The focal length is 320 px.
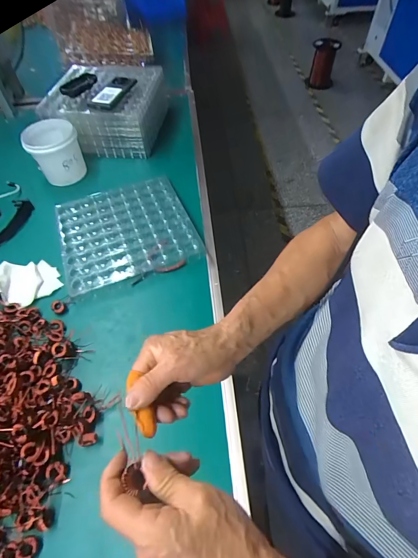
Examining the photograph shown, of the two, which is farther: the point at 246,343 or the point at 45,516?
the point at 45,516

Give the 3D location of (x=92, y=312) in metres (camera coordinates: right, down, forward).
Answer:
(-0.226, 0.064, 0.617)

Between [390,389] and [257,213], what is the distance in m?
1.590

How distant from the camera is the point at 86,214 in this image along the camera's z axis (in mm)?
759

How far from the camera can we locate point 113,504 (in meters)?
0.229

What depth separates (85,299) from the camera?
63.0cm

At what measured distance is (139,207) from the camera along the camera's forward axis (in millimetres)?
763

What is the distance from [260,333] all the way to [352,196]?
0.173 meters

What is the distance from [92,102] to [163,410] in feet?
2.680

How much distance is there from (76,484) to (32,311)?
31.4 cm

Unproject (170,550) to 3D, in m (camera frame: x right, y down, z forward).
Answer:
(-0.025, 0.177, 0.209)

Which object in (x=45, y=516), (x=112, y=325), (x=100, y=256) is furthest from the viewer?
(x=100, y=256)

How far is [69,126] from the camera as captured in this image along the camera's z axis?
0.780 meters

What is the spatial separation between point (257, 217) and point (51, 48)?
111.0 cm

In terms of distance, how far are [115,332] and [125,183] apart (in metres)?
0.509

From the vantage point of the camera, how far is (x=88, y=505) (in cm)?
46.1

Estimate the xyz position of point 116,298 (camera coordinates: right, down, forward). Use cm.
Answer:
(-18.7, 4.0, 64.3)

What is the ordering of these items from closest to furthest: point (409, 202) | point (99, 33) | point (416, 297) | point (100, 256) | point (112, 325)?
point (416, 297), point (409, 202), point (112, 325), point (100, 256), point (99, 33)

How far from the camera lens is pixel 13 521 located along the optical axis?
42.0cm

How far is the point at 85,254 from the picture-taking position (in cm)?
68.8

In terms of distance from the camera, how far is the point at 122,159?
879 mm

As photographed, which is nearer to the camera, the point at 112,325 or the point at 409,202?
the point at 409,202

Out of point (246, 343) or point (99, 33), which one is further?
point (99, 33)
